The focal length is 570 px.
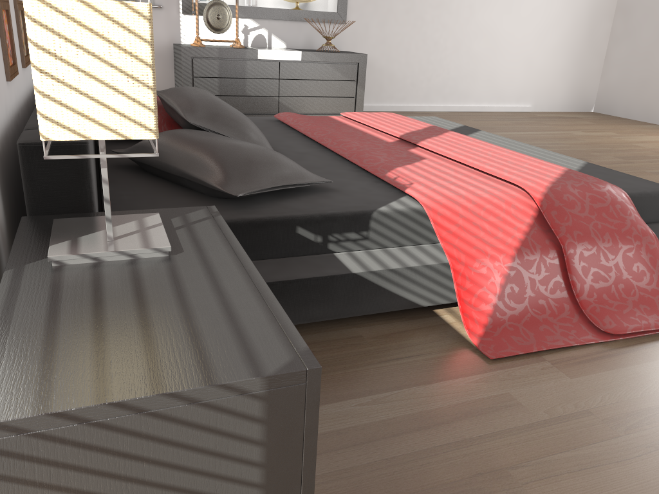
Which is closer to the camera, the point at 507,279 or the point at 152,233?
the point at 152,233

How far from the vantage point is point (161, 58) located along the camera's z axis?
205 inches

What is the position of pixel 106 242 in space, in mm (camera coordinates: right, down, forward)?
(-399, -9, 1021)

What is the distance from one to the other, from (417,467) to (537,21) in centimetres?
653

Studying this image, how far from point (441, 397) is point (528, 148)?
1870 mm

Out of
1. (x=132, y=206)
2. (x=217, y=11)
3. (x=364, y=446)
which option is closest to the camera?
(x=364, y=446)

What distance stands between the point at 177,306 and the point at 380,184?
1297mm

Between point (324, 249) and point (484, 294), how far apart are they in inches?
19.4

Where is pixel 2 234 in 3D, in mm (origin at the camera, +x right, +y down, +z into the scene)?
(-693, -27, 1211)

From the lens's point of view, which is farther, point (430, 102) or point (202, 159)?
point (430, 102)

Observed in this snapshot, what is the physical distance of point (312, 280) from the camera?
155 centimetres

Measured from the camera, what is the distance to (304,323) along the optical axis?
5.55 ft

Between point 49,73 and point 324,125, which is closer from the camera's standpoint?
point 49,73

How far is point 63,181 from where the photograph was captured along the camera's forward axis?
1.24 m

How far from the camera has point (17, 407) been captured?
61 cm

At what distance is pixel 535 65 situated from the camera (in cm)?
671

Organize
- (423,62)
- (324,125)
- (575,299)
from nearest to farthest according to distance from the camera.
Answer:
(575,299) → (324,125) → (423,62)

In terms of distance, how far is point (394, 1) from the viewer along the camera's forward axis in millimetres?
5817

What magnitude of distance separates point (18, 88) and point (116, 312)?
1.18 metres

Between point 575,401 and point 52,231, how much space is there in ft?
4.06

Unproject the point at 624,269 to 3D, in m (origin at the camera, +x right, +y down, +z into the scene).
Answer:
(0.96, 0.07, 1.86)

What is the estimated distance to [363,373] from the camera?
1.46m

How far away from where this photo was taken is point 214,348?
75 cm
